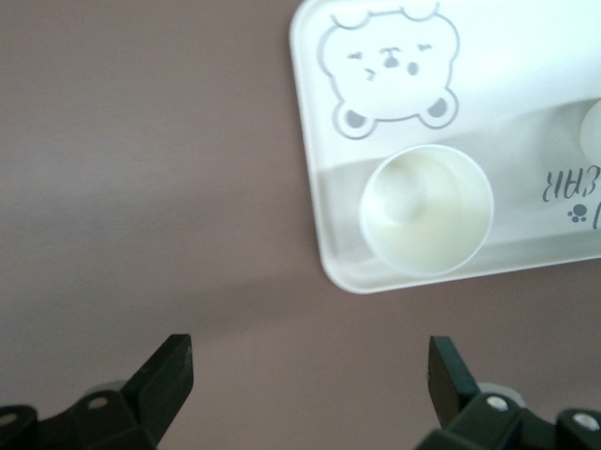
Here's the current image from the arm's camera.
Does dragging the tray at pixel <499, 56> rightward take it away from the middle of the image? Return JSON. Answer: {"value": "yes"}
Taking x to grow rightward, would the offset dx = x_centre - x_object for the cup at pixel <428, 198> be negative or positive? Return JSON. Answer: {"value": "negative"}
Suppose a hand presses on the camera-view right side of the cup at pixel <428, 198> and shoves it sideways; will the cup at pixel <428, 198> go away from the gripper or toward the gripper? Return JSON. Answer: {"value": "toward the gripper"}
